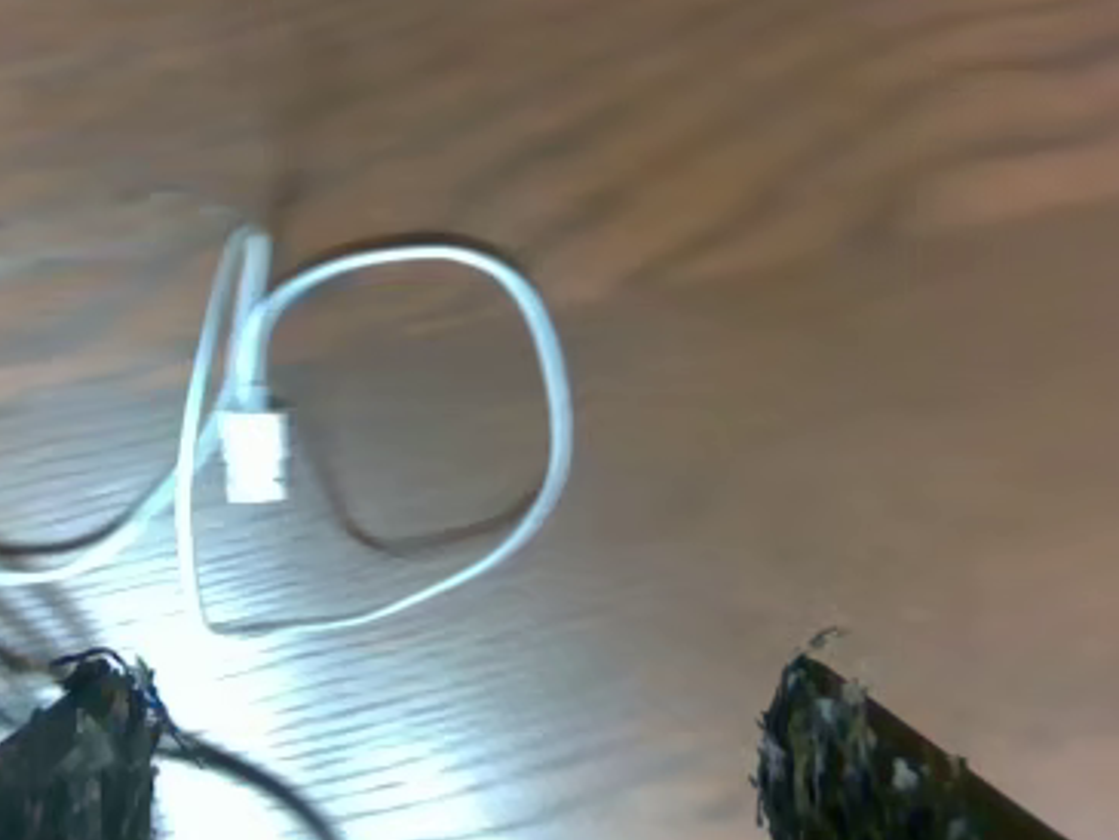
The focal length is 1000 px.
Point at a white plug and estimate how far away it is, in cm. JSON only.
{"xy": [249, 427], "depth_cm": 28.1}
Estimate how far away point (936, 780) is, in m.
0.074
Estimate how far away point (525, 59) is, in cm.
26.3
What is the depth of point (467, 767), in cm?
31.3
